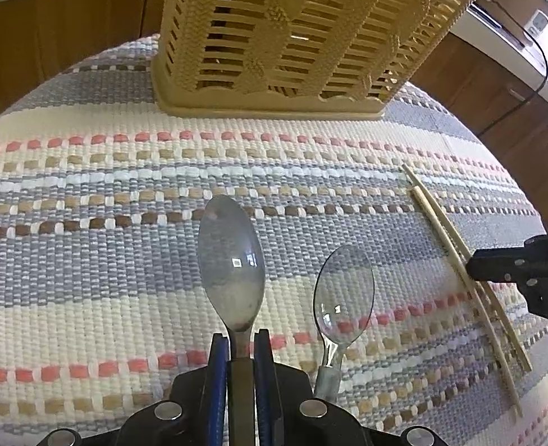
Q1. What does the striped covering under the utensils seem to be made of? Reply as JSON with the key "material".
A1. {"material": "woven fabric"}

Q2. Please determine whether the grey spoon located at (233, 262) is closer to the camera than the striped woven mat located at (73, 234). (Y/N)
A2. Y

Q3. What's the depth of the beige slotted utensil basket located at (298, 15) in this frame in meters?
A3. 0.161 m

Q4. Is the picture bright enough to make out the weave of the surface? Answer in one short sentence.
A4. Yes, the lighting is bright enough that the weave shows clearly.

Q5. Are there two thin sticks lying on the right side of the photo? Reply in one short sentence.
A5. Yes, two thin, light-coloured sticks lie on the right side.

